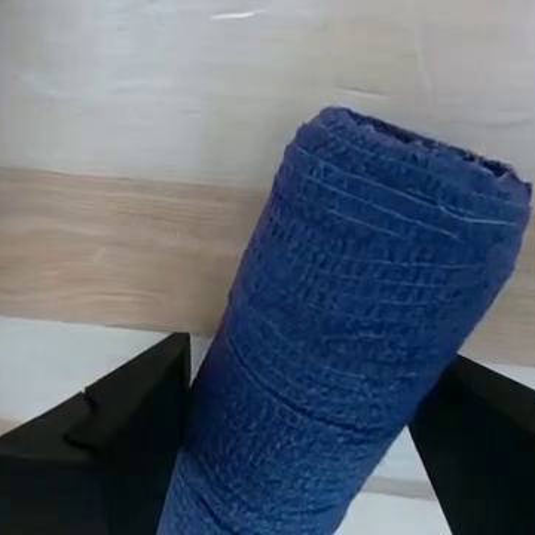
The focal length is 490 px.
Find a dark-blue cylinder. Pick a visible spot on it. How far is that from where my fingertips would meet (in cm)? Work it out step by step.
Where the fingertips would meet: pixel (295, 352), depth ~ 10.9 cm
Dark-blue cylinder: pixel (351, 311), depth ~ 7.4 cm
Ahead = object depth - fingertip depth = 7.4 - 10.9 = -3.5 cm
Right of the fingertips ~ 0.5 cm
Down from the fingertips ~ -1.2 cm
Straight-line distance = sqrt(ahead**2 + right**2 + down**2) = sqrt((-3.5)**2 + 0.5**2 + (-1.2)**2) = 3.7 cm
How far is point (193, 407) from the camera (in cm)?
9.5
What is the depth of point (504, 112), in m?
0.09
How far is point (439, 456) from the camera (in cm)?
8.7
